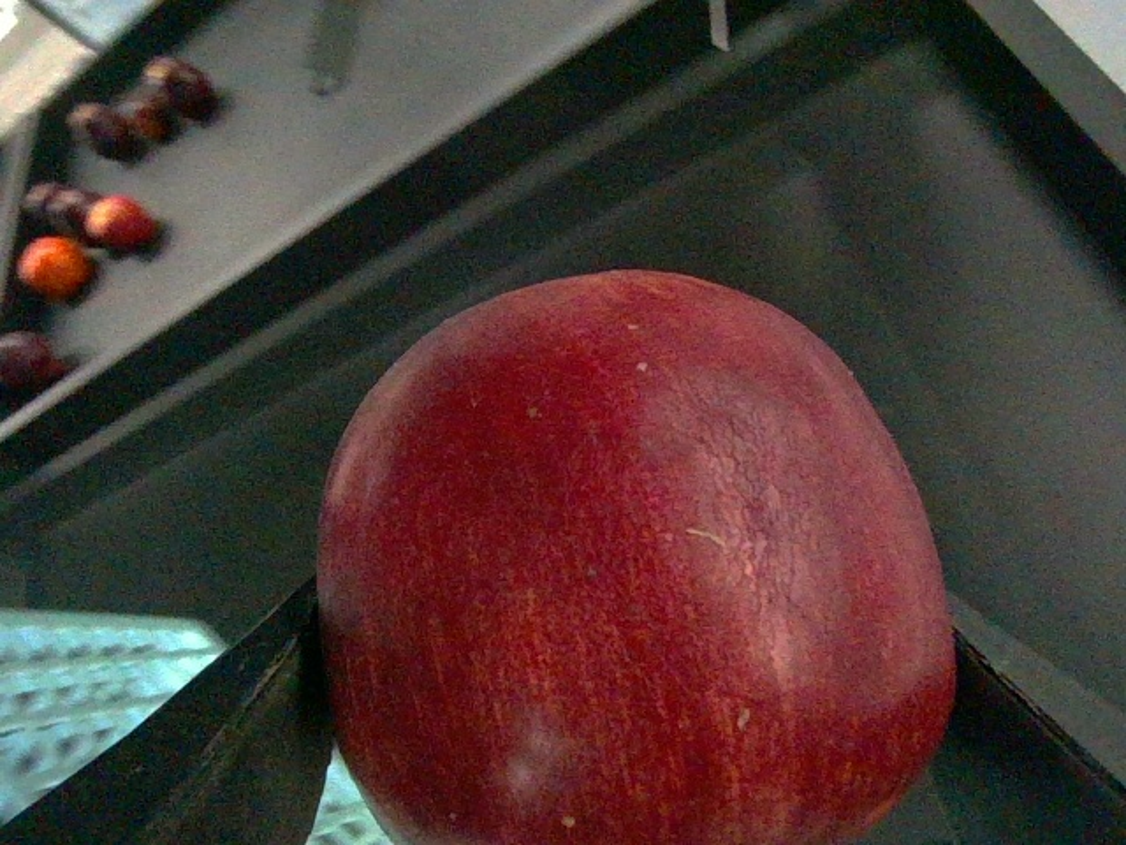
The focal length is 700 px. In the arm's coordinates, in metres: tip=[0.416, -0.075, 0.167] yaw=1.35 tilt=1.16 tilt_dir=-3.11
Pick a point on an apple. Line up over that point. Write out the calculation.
Apple: at (634, 548)
Spot straight below the gripper: (618, 588)
Gap right in the image: about 0.017 m
Gap up in the image: about -0.012 m, after correcting for the viewing angle (in raw pixels, the point is above the landing spot)
Image right, in the arm's axes = (cos(yaw), sin(yaw)) = (cos(1.35), sin(1.35)) = (0.219, 0.976)
Image up, in the arm's axes = (-sin(yaw), cos(yaw)) = (-0.976, 0.219)
Move = gap right * image right + gap up * image up = 0.017 * (0.219, 0.976) + (-0.012) * (-0.976, 0.219) = (0.015, 0.014) m
Goal = tip + move = (0.416, -0.075) + (0.015, 0.014) = (0.431, -0.061) m
Length of the move = sqrt(0.015^2 + 0.014^2) = 0.021 m
Lined up to begin with (within 0.02 m)? 0.021 >= 0.02, so no
